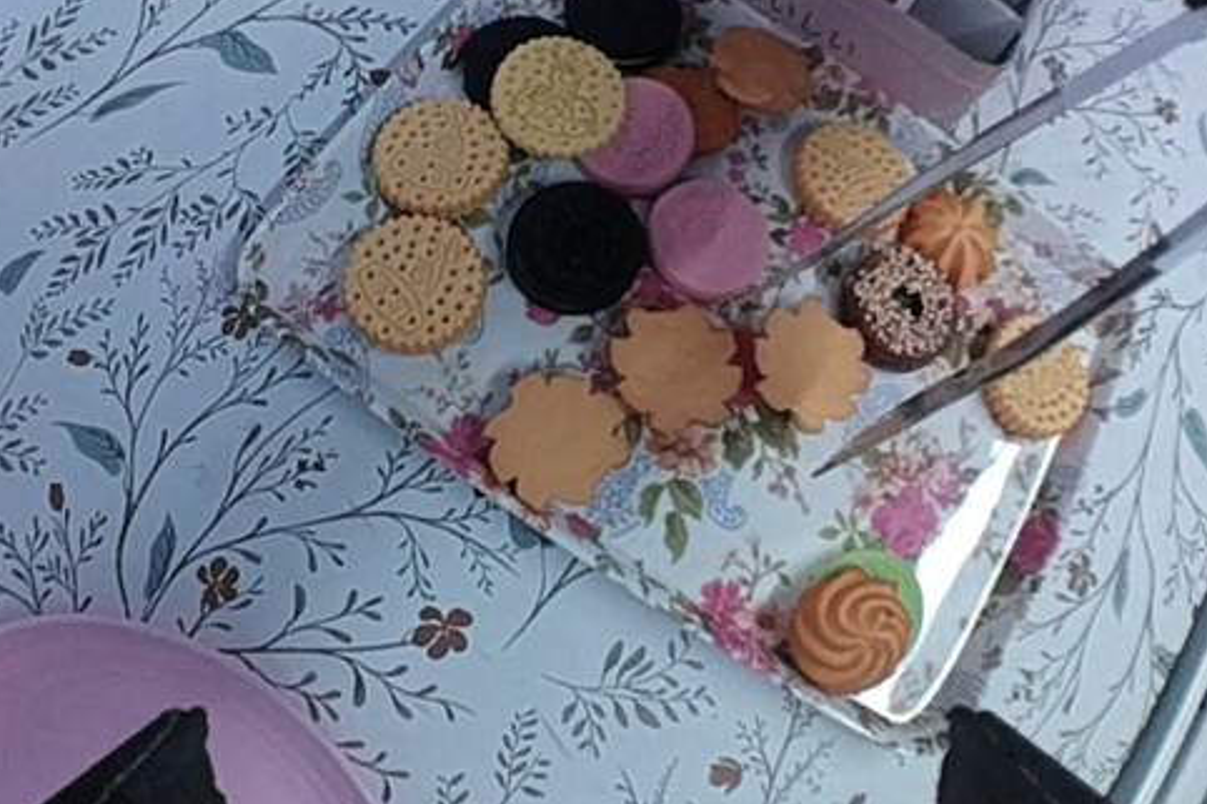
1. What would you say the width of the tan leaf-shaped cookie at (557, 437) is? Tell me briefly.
Somewhere near 0.037 m.
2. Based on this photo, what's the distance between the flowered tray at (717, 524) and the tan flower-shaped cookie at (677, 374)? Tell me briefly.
It comes to 0.052 m.
